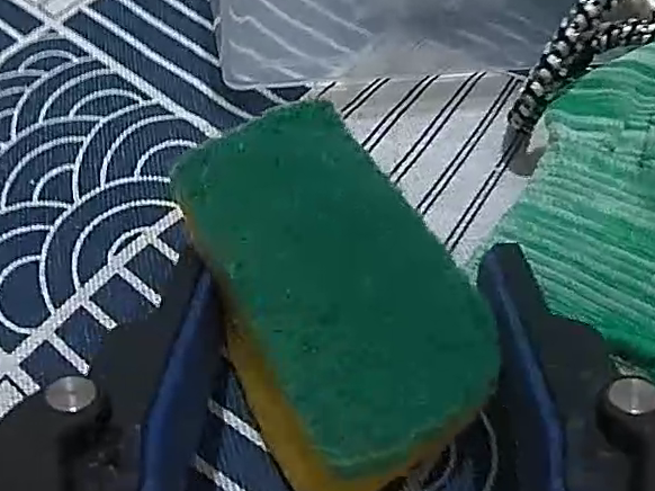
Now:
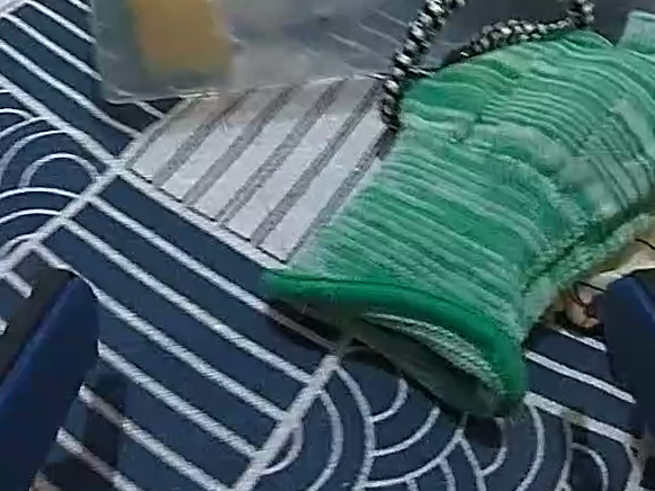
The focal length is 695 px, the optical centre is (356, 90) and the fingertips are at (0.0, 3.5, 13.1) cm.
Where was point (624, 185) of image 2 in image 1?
out of view
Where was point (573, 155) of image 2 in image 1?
out of view
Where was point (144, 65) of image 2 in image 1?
[270, 49]
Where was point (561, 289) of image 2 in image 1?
out of view
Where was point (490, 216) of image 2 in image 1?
[649, 227]
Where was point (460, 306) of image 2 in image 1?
[626, 324]
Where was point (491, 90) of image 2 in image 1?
[636, 93]
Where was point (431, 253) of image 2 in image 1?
[593, 271]
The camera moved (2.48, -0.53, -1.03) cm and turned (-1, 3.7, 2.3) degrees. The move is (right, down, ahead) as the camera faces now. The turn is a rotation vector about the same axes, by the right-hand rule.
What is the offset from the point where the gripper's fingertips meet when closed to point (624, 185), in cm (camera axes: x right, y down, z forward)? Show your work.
Match in image 1: out of view, so can't triangulate
Depth by eye ≈ 14.0 cm
Right of the camera ≈ 5.7 cm
Down from the camera ≈ 2.0 cm
Offset = (right, down, depth) - fingertips = (5.7, 2.0, 14.0) - (0.0, 3.5, 13.1) = (5.7, -1.5, 0.9) cm
Would closing now pinch that exact spot? no
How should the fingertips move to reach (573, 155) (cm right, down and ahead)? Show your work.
Match in image 1: out of view, so can't triangulate
Depth by eye ≈ 14.2 cm
Right of the camera ≈ 4.6 cm
Down from the camera ≈ 1.4 cm
Offset = (right, down, depth) - fingertips = (4.6, 1.4, 14.2) - (0.0, 3.5, 13.1) = (4.6, -2.1, 1.1) cm
Would closing now pinch that exact spot? no
